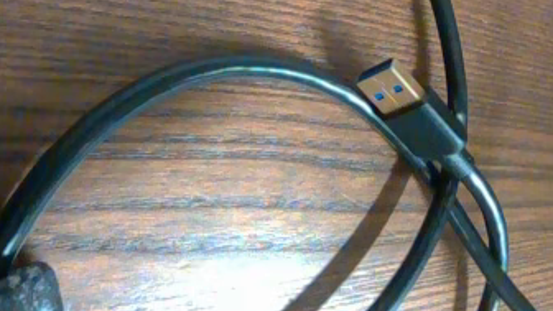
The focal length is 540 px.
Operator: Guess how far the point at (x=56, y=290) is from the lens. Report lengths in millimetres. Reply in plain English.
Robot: Its depth is about 101 mm.
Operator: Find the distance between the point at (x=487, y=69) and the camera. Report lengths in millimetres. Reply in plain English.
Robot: I'd estimate 175 mm.
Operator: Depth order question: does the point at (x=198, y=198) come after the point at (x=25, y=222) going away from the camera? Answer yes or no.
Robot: Yes.
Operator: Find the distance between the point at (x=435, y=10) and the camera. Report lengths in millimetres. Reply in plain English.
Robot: Roughly 154 mm from the viewpoint.
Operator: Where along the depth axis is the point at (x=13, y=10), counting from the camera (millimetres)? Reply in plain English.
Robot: That's 101 mm.
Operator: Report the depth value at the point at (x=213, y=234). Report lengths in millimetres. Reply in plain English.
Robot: It's about 125 mm away.
